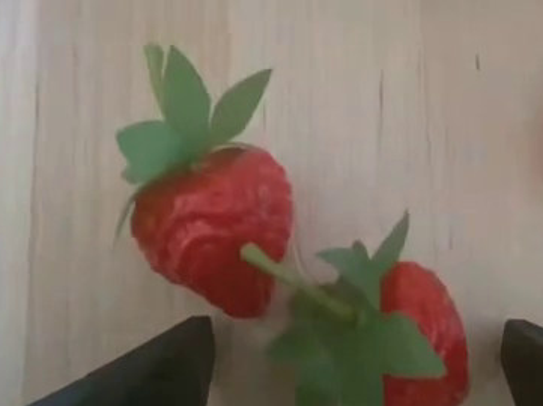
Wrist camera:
measured depth of the toy strawberry @ (x=370, y=342) (cm) = 8.6
sideways offset of the red strawberry @ (x=414, y=289) from fingertips (cm) = 0.7 to the right
